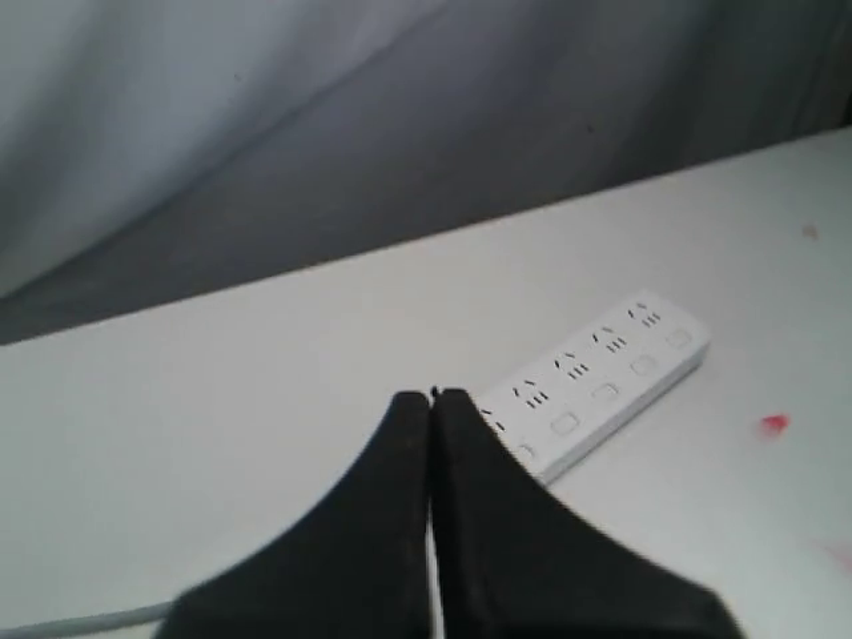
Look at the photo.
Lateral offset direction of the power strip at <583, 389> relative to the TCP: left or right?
right
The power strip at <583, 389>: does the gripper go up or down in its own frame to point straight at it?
down
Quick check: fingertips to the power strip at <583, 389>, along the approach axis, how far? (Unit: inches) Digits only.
12.7
